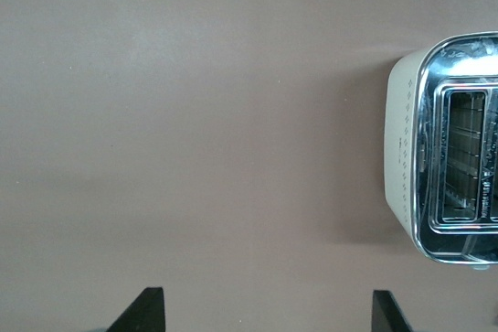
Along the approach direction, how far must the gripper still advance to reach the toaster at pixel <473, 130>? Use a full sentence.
The axial distance from the jaws to the toaster at pixel <473, 130> is 0.24 metres.
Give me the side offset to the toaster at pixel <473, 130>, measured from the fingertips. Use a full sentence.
For the fingers to line up with the toaster at pixel <473, 130>, the hand should shift 0.21 metres right.
